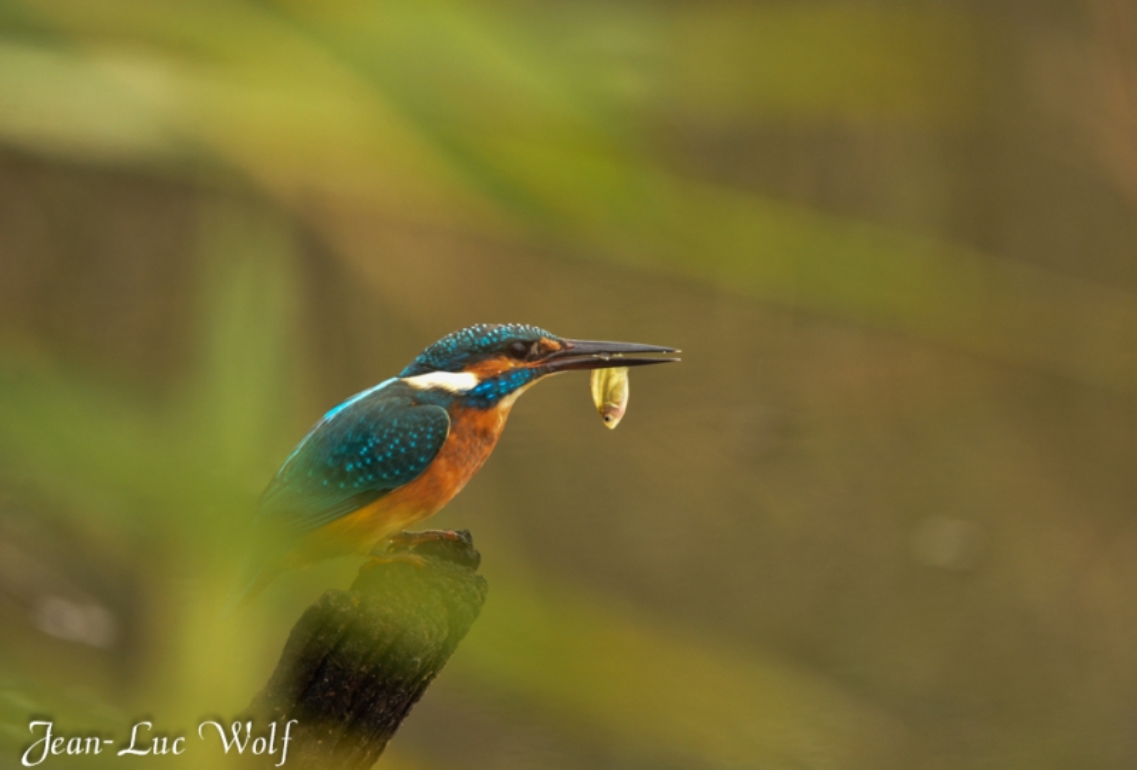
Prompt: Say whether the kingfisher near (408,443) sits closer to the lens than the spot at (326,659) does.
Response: no

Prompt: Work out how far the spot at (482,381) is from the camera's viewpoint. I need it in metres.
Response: 0.563 metres

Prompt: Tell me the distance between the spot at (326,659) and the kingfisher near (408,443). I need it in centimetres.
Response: 11.0 centimetres

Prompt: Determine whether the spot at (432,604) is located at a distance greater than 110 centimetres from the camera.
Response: no

